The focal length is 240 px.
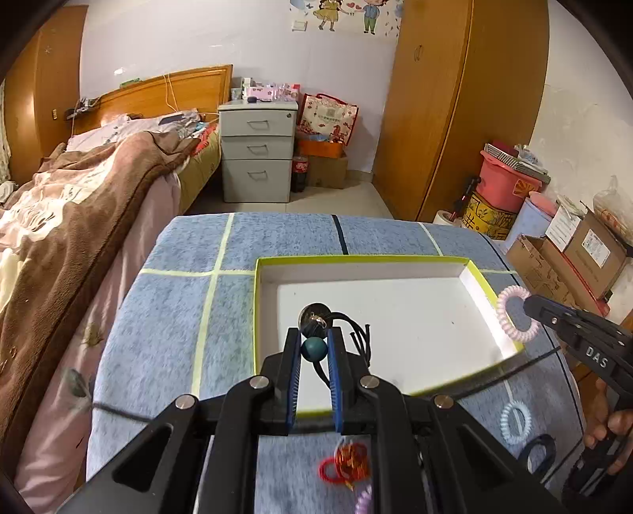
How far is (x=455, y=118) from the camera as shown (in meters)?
0.725

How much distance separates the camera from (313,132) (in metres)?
1.345

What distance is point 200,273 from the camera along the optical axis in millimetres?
257

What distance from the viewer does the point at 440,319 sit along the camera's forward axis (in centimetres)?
24.6

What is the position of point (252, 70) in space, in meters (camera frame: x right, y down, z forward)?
(-0.389, -1.304, 1.139)

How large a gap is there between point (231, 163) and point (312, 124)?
22.46 inches

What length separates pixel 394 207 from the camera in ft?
4.510

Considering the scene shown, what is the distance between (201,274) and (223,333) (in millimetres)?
86

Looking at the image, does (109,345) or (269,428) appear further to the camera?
(109,345)

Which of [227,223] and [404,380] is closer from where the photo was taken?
[404,380]

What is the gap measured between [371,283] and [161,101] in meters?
1.770

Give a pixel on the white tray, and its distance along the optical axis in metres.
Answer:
(480,283), 0.264 metres

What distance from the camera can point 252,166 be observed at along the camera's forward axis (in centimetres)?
118.7

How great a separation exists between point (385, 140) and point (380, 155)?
131mm

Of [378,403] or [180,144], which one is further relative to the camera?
[180,144]

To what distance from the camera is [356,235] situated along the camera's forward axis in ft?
1.100

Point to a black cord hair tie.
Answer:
(356,332)

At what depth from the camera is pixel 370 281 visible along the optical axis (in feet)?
0.904

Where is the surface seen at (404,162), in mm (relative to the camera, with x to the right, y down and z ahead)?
(503, -600, 1165)
